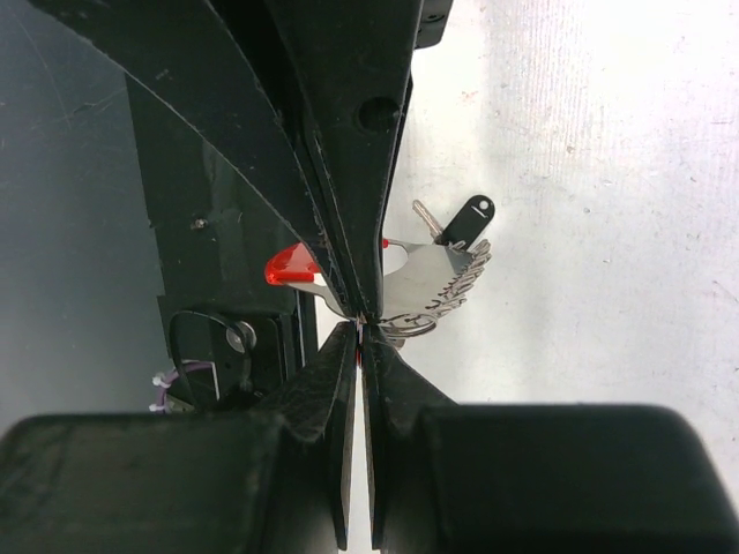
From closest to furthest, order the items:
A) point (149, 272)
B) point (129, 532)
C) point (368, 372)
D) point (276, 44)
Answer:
point (129, 532) < point (276, 44) < point (368, 372) < point (149, 272)

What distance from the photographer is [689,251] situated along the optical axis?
0.981 feet

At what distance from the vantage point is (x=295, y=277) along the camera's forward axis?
0.19 m

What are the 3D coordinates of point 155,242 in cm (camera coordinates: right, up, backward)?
(-19.6, 3.0, -41.9)

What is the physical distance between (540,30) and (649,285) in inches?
7.32

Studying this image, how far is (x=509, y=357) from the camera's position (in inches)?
13.87

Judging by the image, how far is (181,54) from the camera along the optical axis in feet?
0.22

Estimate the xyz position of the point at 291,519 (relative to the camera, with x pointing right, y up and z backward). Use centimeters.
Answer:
(-0.8, -2.6, -4.9)

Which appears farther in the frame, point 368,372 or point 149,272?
point 149,272

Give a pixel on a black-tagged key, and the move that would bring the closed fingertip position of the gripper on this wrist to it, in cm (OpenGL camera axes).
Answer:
(468, 219), offset (7.6, 5.9, -18.2)

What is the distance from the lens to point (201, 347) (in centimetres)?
43.1

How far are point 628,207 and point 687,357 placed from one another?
0.12 metres

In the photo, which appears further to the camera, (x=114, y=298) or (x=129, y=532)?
(x=114, y=298)

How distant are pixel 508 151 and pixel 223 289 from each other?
0.27 m

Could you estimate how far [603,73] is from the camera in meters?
0.29

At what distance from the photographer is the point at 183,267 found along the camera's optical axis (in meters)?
0.42

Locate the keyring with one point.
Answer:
(430, 283)

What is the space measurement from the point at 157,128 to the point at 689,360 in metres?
0.45

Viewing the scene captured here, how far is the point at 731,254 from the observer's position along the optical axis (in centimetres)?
29.3
